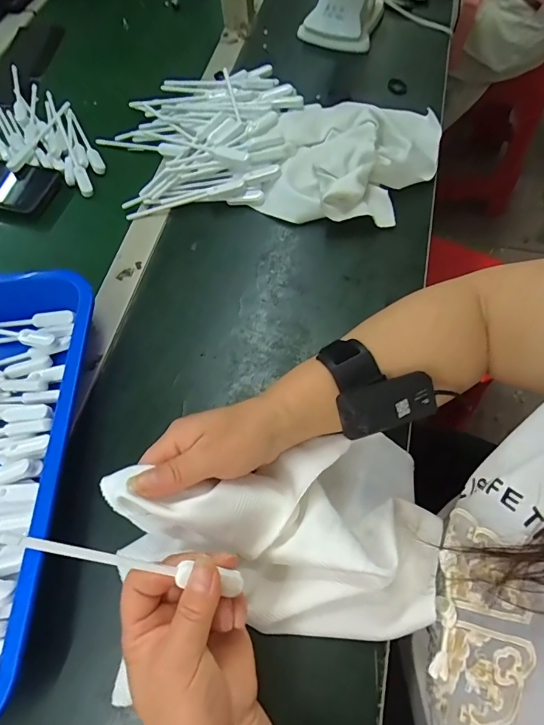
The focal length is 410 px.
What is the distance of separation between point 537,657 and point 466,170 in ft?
4.129

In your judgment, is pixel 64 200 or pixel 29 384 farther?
pixel 64 200

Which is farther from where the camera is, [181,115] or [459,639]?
[181,115]

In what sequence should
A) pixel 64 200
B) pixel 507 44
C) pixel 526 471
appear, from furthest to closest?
pixel 507 44
pixel 64 200
pixel 526 471

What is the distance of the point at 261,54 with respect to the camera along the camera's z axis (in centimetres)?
62.1

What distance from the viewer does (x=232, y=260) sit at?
45.3 centimetres

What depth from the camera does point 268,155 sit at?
19.25 inches

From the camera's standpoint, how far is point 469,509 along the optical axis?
28.9 cm

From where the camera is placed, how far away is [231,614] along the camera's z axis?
0.824 feet

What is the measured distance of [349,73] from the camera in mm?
576

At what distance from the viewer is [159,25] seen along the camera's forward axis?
667 millimetres

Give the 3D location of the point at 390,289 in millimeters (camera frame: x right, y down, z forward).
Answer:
(123, -75, 426)

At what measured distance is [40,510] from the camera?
304 millimetres

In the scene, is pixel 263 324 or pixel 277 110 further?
pixel 277 110

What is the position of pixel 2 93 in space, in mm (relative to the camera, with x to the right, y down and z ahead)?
(-405, -403, 615)

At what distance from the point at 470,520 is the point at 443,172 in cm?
113.0

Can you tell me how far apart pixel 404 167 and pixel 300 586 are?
0.429m

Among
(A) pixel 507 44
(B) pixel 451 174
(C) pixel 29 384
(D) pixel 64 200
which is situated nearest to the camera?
(C) pixel 29 384

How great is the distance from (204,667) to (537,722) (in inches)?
6.77

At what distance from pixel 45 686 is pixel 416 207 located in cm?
55.2

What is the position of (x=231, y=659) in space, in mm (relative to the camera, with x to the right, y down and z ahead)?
(-26, 186, 257)

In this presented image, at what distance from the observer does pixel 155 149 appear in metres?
0.528

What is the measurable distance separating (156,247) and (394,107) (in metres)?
0.368
